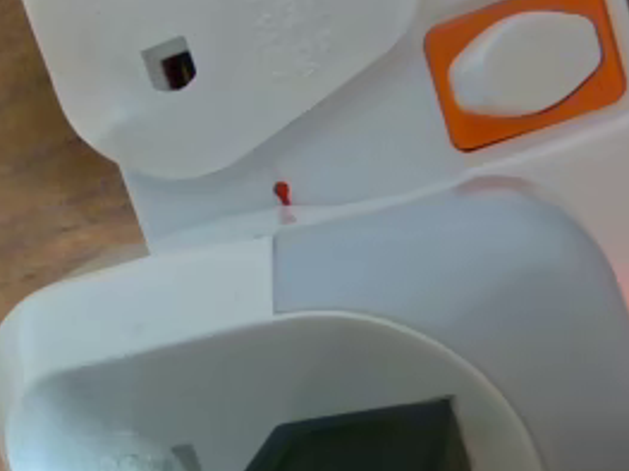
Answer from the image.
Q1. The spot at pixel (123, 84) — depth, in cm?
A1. 9.9 cm

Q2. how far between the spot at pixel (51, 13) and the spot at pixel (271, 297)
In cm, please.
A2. 5.2 cm

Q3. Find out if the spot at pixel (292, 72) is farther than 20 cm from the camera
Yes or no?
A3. no

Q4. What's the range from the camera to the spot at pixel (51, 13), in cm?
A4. 9.7 cm

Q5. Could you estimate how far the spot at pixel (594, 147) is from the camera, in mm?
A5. 98 mm

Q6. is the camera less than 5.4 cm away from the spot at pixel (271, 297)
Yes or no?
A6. no

